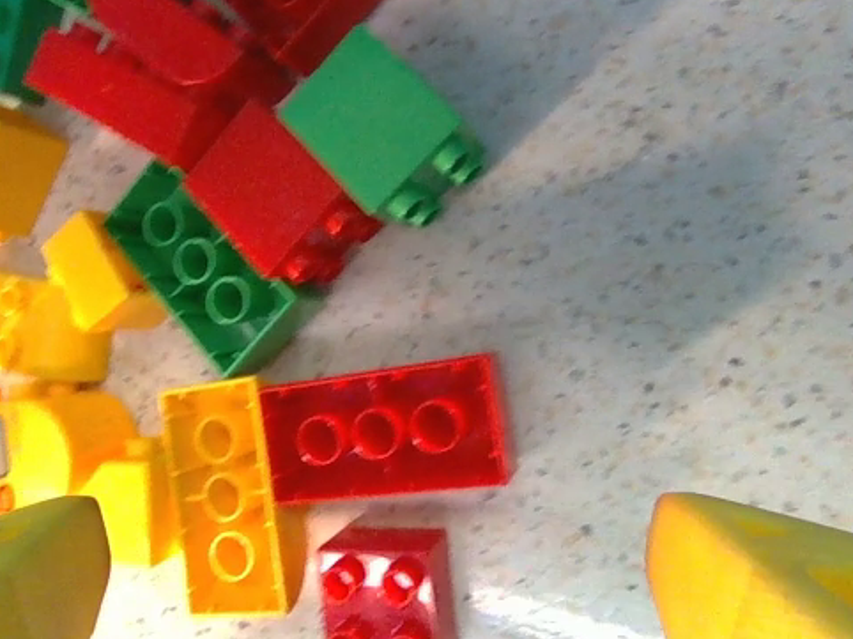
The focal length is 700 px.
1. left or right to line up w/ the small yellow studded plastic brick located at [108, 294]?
Left.
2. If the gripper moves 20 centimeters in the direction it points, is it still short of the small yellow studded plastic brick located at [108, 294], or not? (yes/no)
No.
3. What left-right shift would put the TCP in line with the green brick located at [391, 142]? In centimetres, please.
0.5 centimeters right.
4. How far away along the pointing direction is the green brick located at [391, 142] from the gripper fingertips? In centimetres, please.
~9.8 centimeters.
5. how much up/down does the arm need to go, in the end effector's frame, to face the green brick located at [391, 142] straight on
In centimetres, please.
2.6 centimeters up.
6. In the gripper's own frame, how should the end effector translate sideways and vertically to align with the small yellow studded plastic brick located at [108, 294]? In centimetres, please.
7.5 centimeters left; 2.1 centimeters down.
